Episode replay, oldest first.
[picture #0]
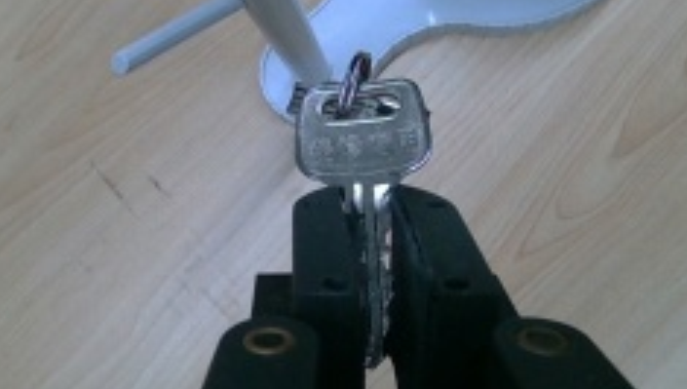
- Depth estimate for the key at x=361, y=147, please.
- About 12.3cm.
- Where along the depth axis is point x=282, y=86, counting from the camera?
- About 33.9cm.
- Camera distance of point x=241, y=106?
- About 35.3cm.
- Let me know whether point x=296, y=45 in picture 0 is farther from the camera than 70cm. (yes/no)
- No.
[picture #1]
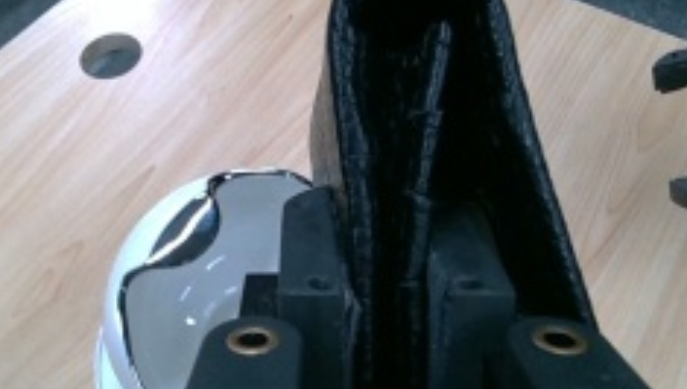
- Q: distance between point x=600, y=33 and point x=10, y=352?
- About 47.5cm.
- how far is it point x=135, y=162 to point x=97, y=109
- About 6.1cm.
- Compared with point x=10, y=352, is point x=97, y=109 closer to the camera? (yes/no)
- No.
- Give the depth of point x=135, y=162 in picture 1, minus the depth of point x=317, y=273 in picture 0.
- 35.1cm.
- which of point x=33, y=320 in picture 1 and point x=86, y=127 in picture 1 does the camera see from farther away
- Point x=86, y=127 in picture 1.
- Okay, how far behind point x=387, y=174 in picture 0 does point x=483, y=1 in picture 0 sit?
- About 21.4cm.
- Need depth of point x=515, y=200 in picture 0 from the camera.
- About 33.9cm.
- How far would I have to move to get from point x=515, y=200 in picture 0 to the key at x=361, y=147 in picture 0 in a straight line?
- About 23.3cm.
